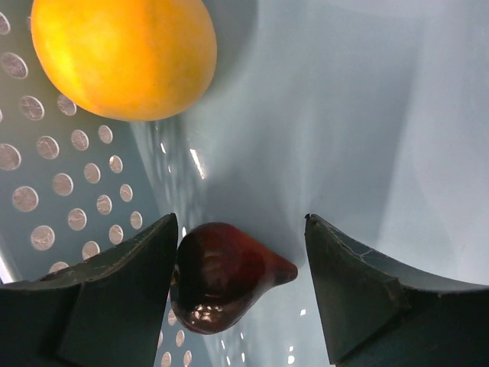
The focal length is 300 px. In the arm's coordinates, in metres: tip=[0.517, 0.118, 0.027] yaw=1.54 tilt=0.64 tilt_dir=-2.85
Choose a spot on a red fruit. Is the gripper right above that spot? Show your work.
Red fruit: pixel (225, 269)
Where the gripper would land: (240, 218)
Gap right in the image ≈ 0.000 m
Gap up in the image ≈ -0.012 m
Image right, in the arm's axes = (cos(yaw), sin(yaw)) = (cos(1.54), sin(1.54)) = (0.031, 1.000)
Image up, in the arm's axes = (-sin(yaw), cos(yaw)) = (-1.000, 0.031)
Move = gap right × image right + gap up × image up = 0.000 × (0.031, 1.000) + (-0.012) × (-1.000, 0.031) = (0.012, 0.000) m
Goal = tip + move = (0.517, 0.118) + (0.012, 0.000) = (0.529, 0.118) m
Distance to move = √(0.012² + 0.000²) = 0.012 m
Lined up (within 0.02 m)? 0.012 < 0.02, so yes
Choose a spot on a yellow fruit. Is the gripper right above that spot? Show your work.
Yellow fruit: pixel (131, 60)
Where the gripper would land: (240, 218)
Gap right in the image ≈ -0.024 m
Gap up in the image ≈ 0.069 m
Image right, in the arm's axes = (cos(yaw), sin(yaw)) = (cos(1.54), sin(1.54)) = (0.031, 1.000)
Image up, in the arm's axes = (-sin(yaw), cos(yaw)) = (-1.000, 0.031)
Move = gap right × image right + gap up × image up = -0.024 × (0.031, 1.000) + 0.069 × (-1.000, 0.031) = (-0.070, -0.022) m
Goal = tip + move = (0.517, 0.118) + (-0.070, -0.022) = (0.447, 0.096) m
Distance to move = √((-0.070)² + (-0.022)²) = 0.073 m
Lined up (within 0.02 m)? 0.073 ≥ 0.02, so no
